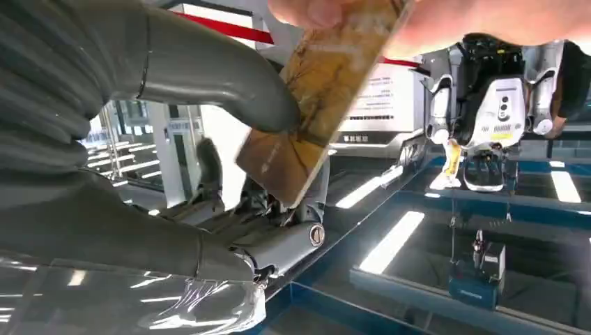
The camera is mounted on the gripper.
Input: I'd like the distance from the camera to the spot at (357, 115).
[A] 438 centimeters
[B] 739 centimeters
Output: B
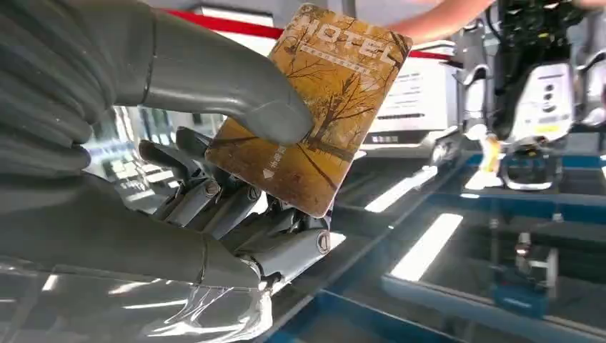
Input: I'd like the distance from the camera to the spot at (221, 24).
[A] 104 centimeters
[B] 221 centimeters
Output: A
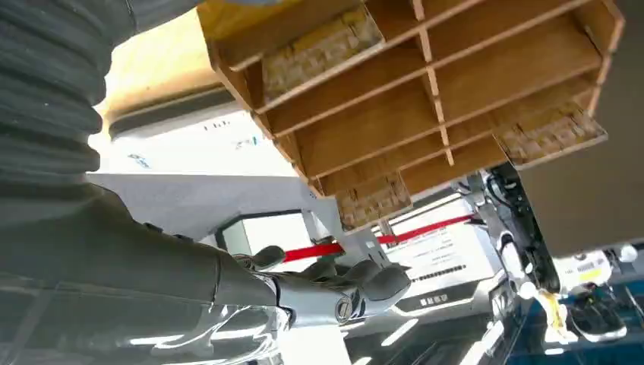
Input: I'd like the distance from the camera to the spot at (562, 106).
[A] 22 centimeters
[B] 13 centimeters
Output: A
